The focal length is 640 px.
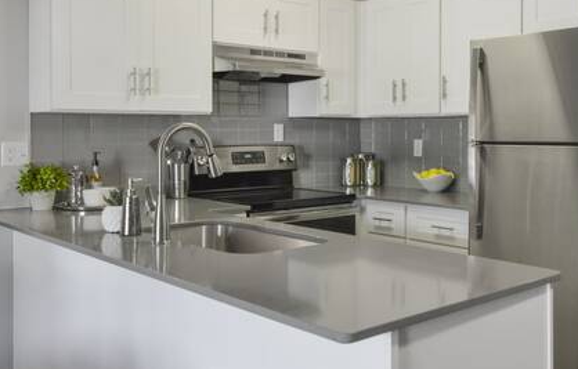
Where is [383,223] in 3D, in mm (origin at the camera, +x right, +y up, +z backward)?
(564, -230, -3795)

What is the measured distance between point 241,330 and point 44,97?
1887mm

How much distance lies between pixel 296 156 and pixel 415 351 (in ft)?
10.1

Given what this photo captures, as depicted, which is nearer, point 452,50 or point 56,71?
point 56,71

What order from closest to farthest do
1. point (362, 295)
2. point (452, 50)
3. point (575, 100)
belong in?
point (362, 295)
point (575, 100)
point (452, 50)

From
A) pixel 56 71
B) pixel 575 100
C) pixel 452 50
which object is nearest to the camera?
pixel 575 100

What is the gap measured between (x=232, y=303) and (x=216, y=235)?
4.28ft

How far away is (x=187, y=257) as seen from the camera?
1903 mm

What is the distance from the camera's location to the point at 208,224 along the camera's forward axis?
8.94ft

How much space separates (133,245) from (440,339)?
112cm

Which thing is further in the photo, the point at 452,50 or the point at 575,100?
the point at 452,50

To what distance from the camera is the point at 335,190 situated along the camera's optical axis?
4226 millimetres

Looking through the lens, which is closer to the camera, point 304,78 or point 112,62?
point 112,62

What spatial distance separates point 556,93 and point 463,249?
1077 mm

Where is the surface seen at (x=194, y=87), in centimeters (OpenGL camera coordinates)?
(-50, 51, -341)

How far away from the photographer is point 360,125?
15.4 feet

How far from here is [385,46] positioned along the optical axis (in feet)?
13.2

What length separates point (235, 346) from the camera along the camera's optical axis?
1635mm

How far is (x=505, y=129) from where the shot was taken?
277cm

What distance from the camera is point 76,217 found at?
282 cm

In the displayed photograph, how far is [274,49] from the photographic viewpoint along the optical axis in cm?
375

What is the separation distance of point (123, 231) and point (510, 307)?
4.34 feet

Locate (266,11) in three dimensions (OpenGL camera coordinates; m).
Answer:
(-0.13, 1.00, -3.71)
